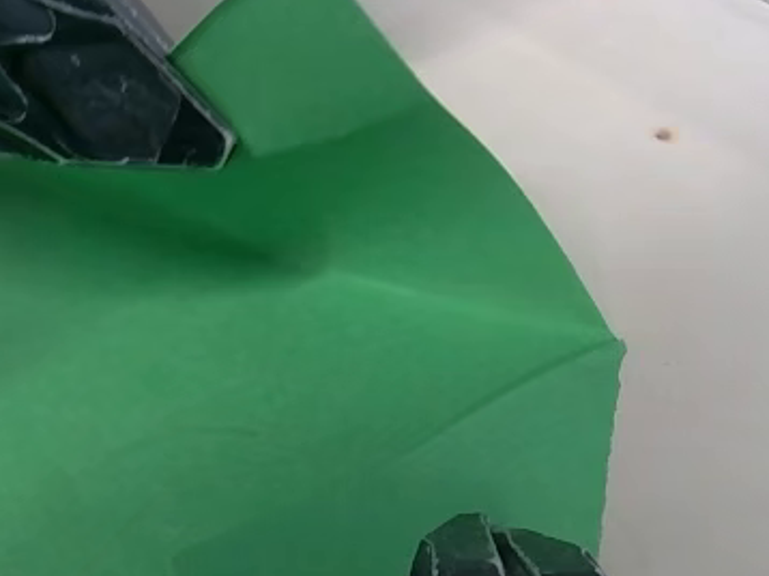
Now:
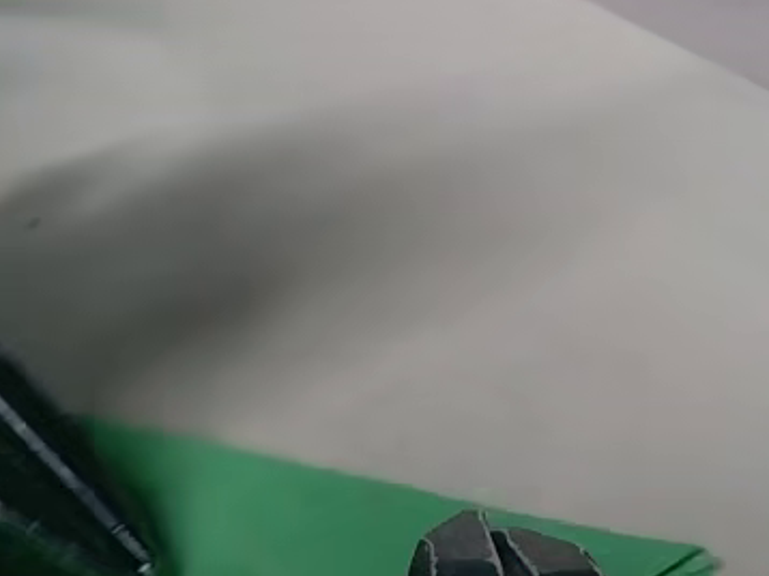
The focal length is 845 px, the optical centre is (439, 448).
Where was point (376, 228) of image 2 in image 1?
hidden
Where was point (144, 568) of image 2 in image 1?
moved
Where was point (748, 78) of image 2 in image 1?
out of view
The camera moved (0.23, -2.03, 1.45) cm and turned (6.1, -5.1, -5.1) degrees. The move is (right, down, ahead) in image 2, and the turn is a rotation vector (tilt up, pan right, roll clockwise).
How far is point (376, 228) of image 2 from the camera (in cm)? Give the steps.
Match in image 1: hidden, so can't triangulate
Depth by eye ≈ 15.0 cm
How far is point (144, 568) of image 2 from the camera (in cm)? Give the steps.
Match in image 1: it moved, so can't triangulate
Depth by eye ≈ 9.9 cm
